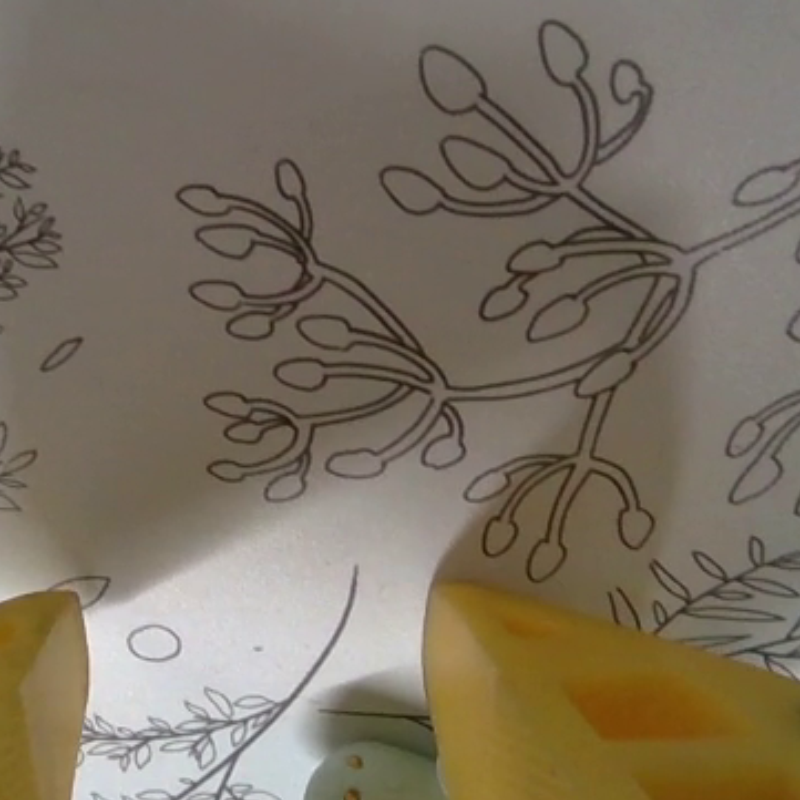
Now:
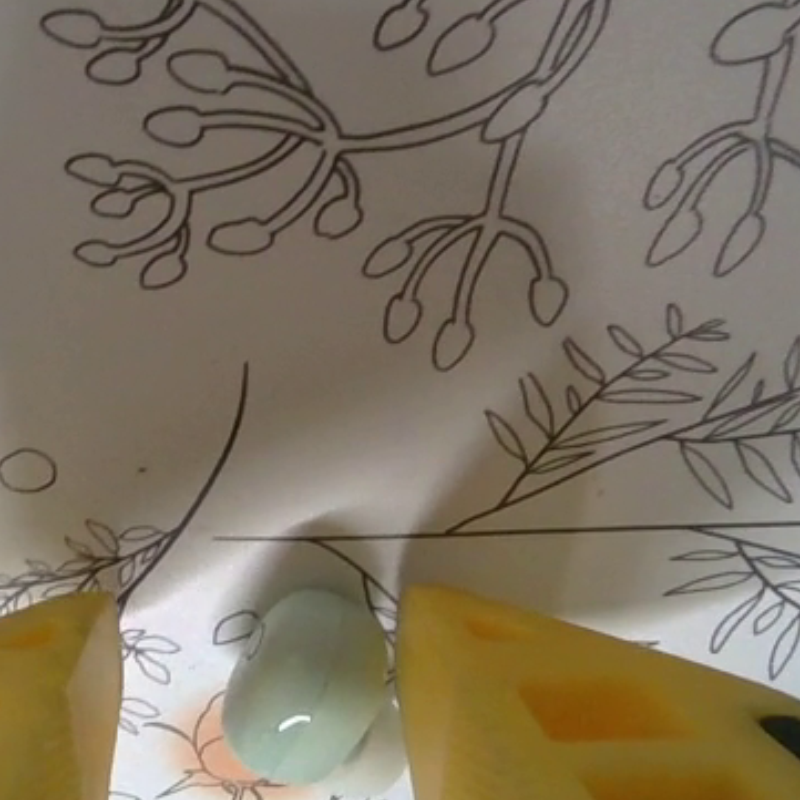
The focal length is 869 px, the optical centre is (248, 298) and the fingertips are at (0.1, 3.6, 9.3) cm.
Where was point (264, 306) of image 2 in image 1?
[374, 520]
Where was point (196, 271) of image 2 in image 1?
[314, 489]
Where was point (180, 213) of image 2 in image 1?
[303, 442]
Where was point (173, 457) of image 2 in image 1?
[286, 640]
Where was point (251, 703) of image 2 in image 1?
out of view
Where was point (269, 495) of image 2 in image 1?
[372, 677]
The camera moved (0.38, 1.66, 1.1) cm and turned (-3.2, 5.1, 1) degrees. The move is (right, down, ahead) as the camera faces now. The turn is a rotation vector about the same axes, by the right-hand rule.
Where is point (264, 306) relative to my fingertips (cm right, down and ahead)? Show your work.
In image 1: (374, 520)
Lens distortion: small
Without the rotation = (374, 520) rotated by (3.2, -5.1, -1) degrees = (298, 466)
Disparity in y = 466 - 306 = 160 px
Pixels from centre = 466 - 298 = 168 px
Depth = (focal length * move down - pixels from centre * move ahead) / disparity = (869 * 1.66 - 168 * 1.1) / 160 = (1442.54 - 184.8) / 160 = 1257.74 / 160 = 7.9 cm
Right of the camera = (x - centre x) * depth / focal length = (264 - 248) * 7.9 / 869 = 0.1 cm
Down from the camera = (y - centre y) * depth / focal length = (306 - 298) * 7.9 / 869 = 0.1 cm
From the fingertips = (right, down, depth) - fingertips = (0.1, 0.1, 7.9) - (0.1, 3.6, 9.3) = (0.0, -3.5, -1.4) cm
Is that point where the fingertips would close? no
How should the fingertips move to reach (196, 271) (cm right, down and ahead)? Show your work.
In image 1: (314, 489)
Lens distortion: small
Without the rotation = (314, 489) rotated by (3.2, -5.1, -1) degrees = (239, 438)
Disparity in y = 438 - 271 = 167 px
Pixels from centre = 438 - 298 = 140 px
Depth = (focal length * move down - pixels from centre * move ahead) / disparity = (869 * 1.66 - 140 * 1.1) / 167 = (1442.54 - 154) / 167 = 1288.54 / 167 = 7.7 cm
Right of the camera = (x - centre x) * depth / focal length = (196 - 248) * 7.7 / 869 = -0.5 cm
Down from the camera = (y - centre y) * depth / focal length = (271 - 298) * 7.7 / 869 = -0.2 cm
From the fingertips = (right, down, depth) - fingertips = (-0.5, -0.2, 7.7) - (0.1, 3.6, 9.3) = (-0.6, -3.8, -1.6) cm
Is that point where the fingertips would close? no
